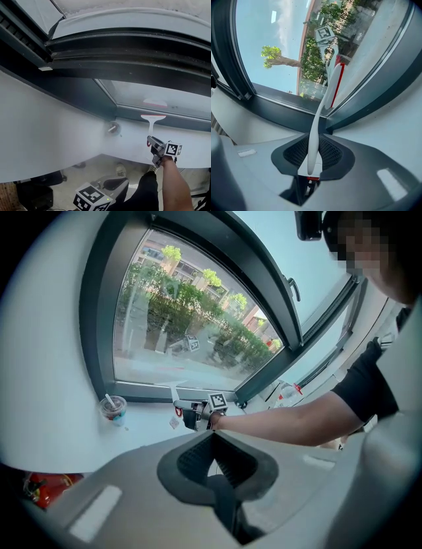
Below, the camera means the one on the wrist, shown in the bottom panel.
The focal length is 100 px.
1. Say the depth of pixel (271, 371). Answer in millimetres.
Somewhere near 704 mm.
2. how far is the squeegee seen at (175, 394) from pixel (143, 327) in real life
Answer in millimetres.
279 mm or so.
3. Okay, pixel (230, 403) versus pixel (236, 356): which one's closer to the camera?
Pixel (236, 356) is closer to the camera.
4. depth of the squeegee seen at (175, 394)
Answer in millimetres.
383 mm or so.
